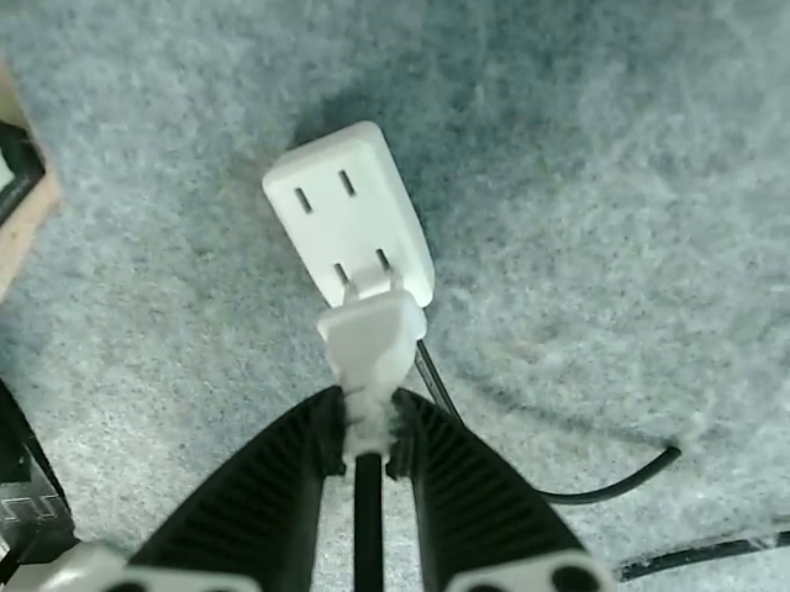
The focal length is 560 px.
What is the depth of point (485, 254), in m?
0.160
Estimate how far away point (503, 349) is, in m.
0.175
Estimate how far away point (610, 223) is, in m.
0.154
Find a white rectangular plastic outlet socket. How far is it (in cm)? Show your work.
Position in the image: (336, 191)
Endpoints: (299, 252), (412, 205)
Size in the image = sqrt((412 - 299)**2 + (252 - 205)**2) = 122 px
Actual size ~ 3.2 cm
Distance from the camera = focal length * actual size / size in the image = 560 * 3.2 / 122 = 14.7 cm
